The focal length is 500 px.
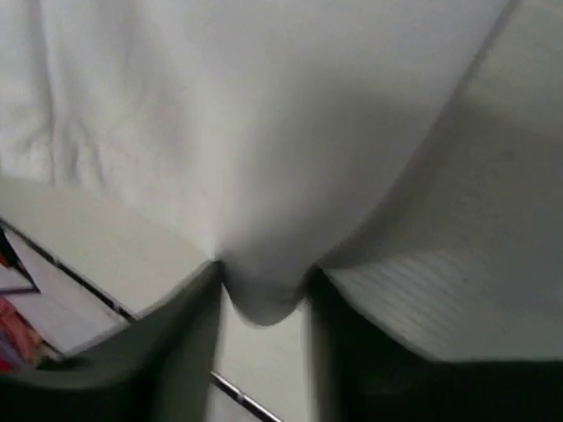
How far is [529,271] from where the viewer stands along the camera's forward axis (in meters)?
0.103

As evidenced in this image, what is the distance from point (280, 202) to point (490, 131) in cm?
6.2

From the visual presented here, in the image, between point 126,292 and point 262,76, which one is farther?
point 126,292

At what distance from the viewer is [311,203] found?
5.03 inches

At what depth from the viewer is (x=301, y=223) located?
5.32 inches

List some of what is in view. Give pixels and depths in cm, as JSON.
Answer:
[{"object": "cloth", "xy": [261, 54], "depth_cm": 10.7}]

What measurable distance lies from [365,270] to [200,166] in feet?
0.188

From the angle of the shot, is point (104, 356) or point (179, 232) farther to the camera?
point (179, 232)

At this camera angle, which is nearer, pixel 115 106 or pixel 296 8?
pixel 296 8

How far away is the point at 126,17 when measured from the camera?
12.7 centimetres

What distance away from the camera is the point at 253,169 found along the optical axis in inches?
5.30

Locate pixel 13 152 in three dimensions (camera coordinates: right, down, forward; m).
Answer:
(-0.104, -0.023, 0.195)

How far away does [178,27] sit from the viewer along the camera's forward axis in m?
0.118

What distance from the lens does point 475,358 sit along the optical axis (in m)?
0.135

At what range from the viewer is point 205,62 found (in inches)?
4.75

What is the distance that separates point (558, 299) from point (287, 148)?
0.068 metres

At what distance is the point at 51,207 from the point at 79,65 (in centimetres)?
13.0

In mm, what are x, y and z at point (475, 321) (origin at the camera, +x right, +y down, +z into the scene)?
(49, 28, 125)
